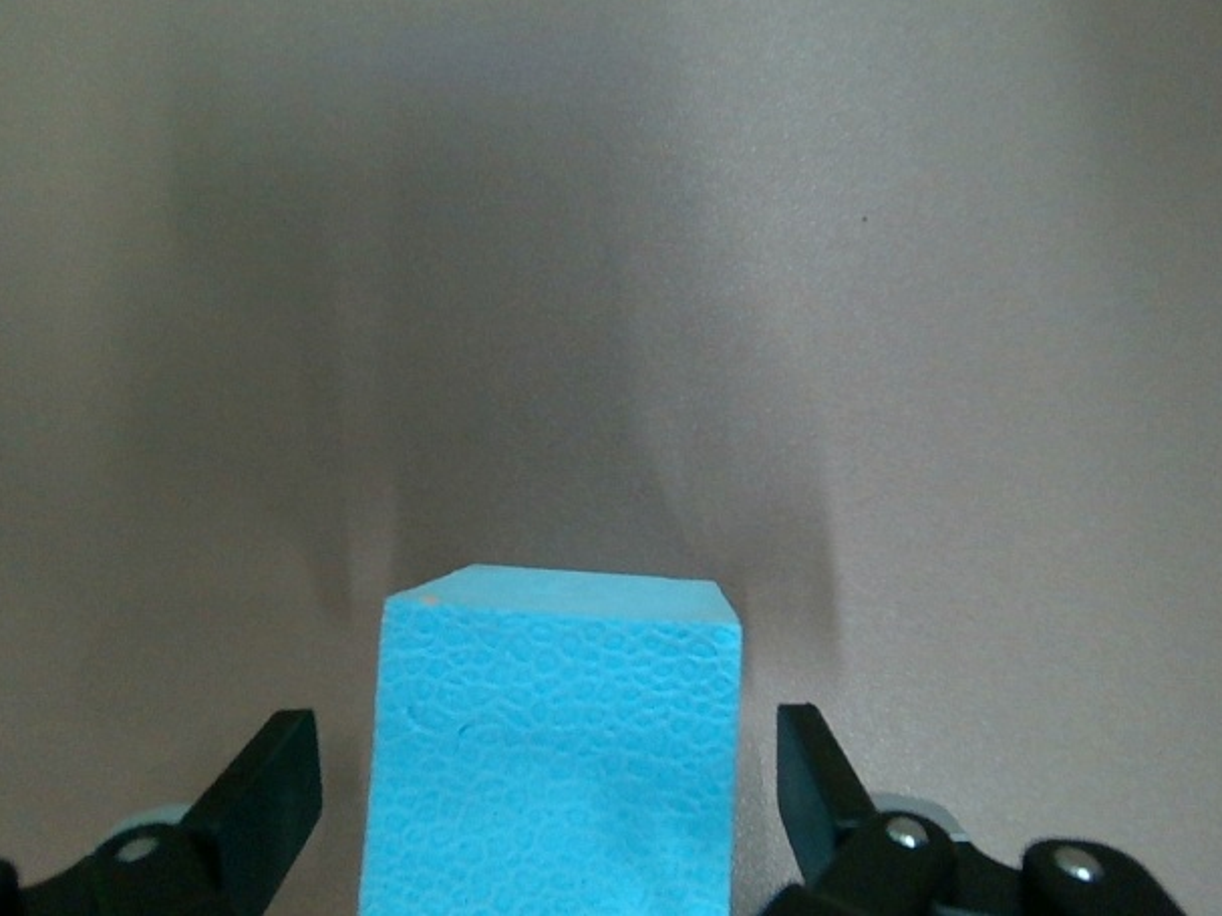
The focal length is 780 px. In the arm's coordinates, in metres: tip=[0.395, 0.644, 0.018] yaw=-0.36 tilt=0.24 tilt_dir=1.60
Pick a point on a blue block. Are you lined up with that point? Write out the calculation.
Blue block: at (552, 745)
Spot straight below the gripper: (549, 719)
Error right in the image ≈ 0.007 m
Error up in the image ≈ 0.007 m, ignoring height (the point only appears below the landing spot because of the viewpoint)
Image right, in the arm's axes = (cos(yaw), sin(yaw)) = (cos(-0.36), sin(-0.36)) = (0.936, -0.352)
Image up, in the arm's axes = (-sin(yaw), cos(yaw)) = (0.352, 0.936)
Move = error right × image right + error up × image up = 0.007 × (0.936, -0.352) + 0.007 × (0.352, 0.936) = (0.009, 0.004) m
Goal = tip + move = (0.395, 0.644) + (0.009, 0.004) = (0.404, 0.648) m
Distance to move = √(0.009² + 0.004²) = 0.010 m
Lined up (within 0.02 m)? 0.010 < 0.02, so yes
